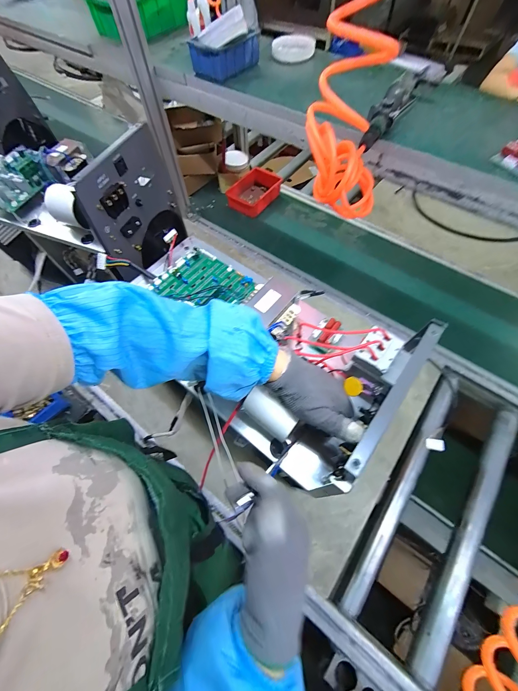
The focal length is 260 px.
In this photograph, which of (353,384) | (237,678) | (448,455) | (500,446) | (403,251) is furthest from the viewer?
(448,455)

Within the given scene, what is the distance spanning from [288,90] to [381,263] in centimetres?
52.8

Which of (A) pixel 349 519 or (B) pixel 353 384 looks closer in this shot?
(B) pixel 353 384

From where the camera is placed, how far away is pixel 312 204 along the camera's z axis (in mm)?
957

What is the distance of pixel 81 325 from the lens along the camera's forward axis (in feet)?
0.746

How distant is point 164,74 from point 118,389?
787mm

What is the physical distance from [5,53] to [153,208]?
1.650 m

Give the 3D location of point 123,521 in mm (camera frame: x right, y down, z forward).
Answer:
(-107, 139, 209)

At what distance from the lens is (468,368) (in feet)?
2.241

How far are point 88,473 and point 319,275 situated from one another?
32.36 inches

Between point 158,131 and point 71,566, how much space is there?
1.030 m

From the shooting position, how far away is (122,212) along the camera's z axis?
21.73 inches

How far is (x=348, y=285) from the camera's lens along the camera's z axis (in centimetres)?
86.2

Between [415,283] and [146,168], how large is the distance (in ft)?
2.591

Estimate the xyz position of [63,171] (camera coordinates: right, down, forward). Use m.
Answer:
(-0.434, -0.386, 0.588)

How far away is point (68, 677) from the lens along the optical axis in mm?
145

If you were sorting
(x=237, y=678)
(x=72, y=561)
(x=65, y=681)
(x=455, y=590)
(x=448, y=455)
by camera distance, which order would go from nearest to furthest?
1. (x=65, y=681)
2. (x=72, y=561)
3. (x=237, y=678)
4. (x=455, y=590)
5. (x=448, y=455)

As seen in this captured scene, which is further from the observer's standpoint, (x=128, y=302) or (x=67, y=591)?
(x=128, y=302)

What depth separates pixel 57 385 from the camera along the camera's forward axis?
22.3 centimetres

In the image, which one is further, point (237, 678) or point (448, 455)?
point (448, 455)

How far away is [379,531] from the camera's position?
556mm

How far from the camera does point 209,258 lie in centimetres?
52.6

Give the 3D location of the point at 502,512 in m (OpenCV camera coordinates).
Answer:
(0.884, 0.605, 0.958)
